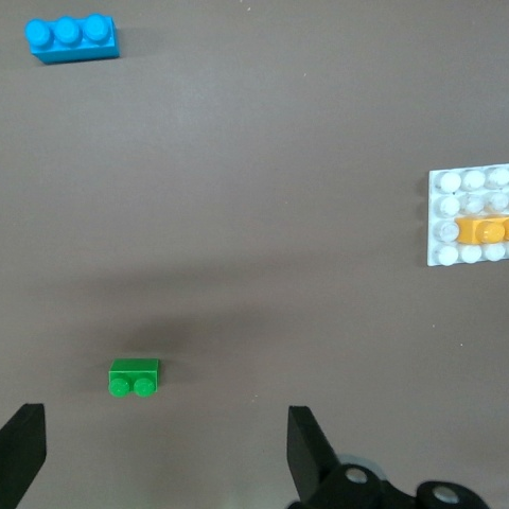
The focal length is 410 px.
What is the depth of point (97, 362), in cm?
57.0
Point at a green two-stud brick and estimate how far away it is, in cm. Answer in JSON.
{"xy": [134, 376], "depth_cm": 53.7}
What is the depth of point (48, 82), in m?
0.50
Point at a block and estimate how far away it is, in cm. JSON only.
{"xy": [490, 229], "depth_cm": 51.4}
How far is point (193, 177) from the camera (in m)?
0.52
